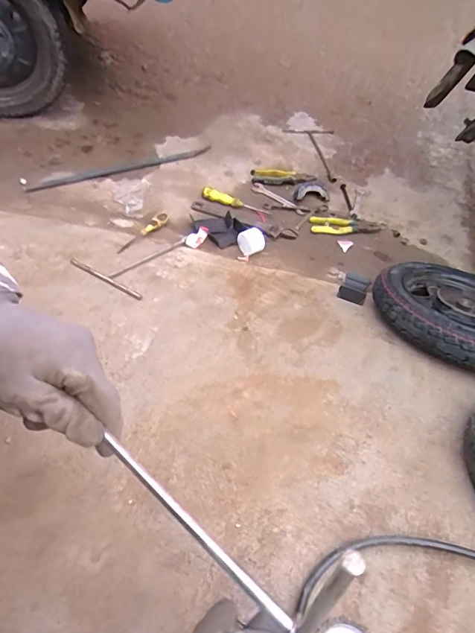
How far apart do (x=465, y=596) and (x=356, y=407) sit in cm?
27.5

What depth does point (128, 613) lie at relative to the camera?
1.512ft

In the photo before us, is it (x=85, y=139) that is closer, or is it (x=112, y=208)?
(x=112, y=208)

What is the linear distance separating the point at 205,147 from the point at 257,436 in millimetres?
968

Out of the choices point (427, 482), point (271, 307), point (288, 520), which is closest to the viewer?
point (288, 520)

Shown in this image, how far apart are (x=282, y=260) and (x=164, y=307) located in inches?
14.06

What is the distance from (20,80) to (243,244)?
2.586ft

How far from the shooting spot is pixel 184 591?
481mm

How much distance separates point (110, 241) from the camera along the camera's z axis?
98.8 cm

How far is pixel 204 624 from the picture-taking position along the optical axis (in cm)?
31.3

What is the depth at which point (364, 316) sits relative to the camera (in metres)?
0.90

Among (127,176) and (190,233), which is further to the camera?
(127,176)

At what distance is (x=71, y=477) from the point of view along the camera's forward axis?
55.5 centimetres

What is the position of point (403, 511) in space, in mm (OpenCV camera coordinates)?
(227, 265, 587)

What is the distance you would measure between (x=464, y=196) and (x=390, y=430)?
35.59 inches

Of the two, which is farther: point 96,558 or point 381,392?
point 381,392

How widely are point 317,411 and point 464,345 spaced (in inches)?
11.35

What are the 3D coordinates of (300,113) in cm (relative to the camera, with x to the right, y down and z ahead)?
(20.8, -67.2, 142.7)

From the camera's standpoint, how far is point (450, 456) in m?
0.66

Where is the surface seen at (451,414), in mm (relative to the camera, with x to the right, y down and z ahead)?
(356, 163, 716)

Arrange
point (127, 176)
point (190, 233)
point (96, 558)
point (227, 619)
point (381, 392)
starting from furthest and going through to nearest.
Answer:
1. point (127, 176)
2. point (190, 233)
3. point (381, 392)
4. point (96, 558)
5. point (227, 619)

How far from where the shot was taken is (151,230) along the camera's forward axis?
104.3cm

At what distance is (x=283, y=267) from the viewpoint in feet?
3.39
